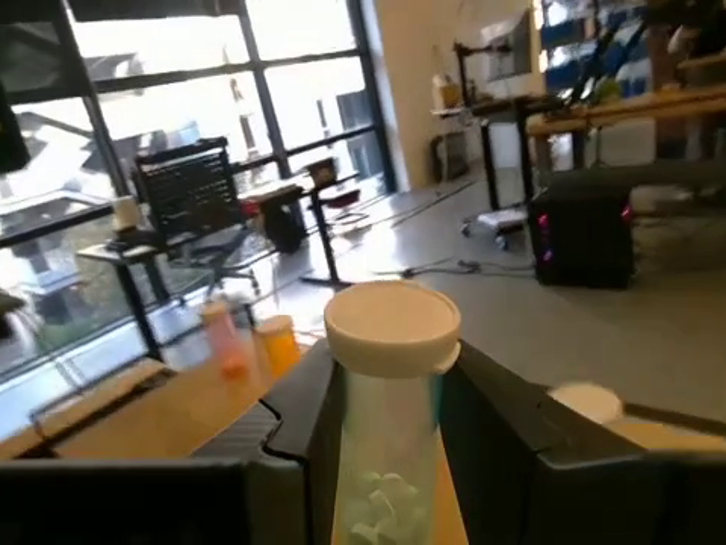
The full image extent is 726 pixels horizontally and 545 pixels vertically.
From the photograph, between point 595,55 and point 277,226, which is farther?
point 277,226

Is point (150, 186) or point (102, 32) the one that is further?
point (102, 32)

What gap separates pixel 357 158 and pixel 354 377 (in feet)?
16.986

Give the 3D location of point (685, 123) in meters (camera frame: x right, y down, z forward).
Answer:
(1.889, -0.873, 2.915)

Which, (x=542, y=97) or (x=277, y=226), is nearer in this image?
(x=542, y=97)

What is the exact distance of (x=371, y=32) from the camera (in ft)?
15.866

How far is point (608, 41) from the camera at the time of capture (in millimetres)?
3170

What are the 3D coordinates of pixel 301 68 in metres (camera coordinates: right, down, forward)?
(-0.575, -1.899, 4.555)

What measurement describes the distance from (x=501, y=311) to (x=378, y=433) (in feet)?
8.485

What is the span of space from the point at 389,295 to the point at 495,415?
3.4 centimetres

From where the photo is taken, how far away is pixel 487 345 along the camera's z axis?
2.282 meters

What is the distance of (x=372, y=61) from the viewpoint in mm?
4965

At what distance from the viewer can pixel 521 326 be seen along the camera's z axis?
238.3 cm

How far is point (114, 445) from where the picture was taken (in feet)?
1.135

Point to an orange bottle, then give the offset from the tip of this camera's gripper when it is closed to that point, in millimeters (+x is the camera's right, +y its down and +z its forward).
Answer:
(279, 342), offset (-64, 29, 224)

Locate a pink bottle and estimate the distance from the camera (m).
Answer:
[223, 335], 0.400 m

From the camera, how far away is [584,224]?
2536mm

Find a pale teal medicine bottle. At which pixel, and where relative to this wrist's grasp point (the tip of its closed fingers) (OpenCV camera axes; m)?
[387,441], offset (-0.002, 0.013, -0.018)

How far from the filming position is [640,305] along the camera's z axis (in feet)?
7.692

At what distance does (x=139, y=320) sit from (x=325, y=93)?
10.182 feet
